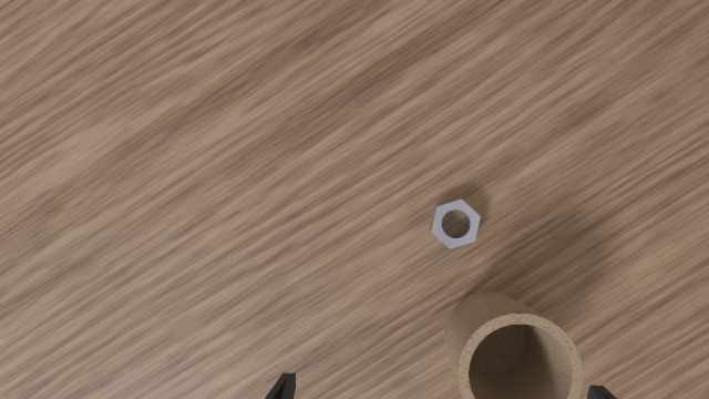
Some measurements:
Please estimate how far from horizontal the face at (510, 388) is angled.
87 deg.
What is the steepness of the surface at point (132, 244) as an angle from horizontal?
0 deg.
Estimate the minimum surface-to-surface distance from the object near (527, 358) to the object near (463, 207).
31 millimetres.
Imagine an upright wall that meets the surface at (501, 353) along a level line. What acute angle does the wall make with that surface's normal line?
0 deg.
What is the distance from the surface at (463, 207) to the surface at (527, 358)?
95 millimetres.
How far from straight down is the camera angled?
3 deg.
